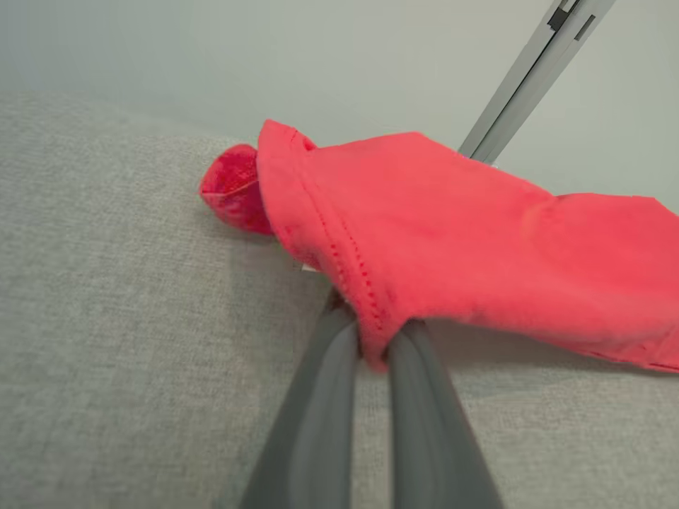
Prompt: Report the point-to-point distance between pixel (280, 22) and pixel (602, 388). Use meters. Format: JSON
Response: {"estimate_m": 0.511}

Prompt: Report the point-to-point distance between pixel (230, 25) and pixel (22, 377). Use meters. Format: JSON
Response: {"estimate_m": 0.477}

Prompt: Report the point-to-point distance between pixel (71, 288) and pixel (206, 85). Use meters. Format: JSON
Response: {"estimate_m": 0.464}

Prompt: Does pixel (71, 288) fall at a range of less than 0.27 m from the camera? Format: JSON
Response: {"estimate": true}

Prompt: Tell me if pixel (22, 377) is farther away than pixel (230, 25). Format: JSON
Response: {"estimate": false}

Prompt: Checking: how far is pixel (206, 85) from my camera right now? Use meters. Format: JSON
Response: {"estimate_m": 0.506}

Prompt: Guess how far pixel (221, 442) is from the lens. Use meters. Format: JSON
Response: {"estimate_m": 0.115}

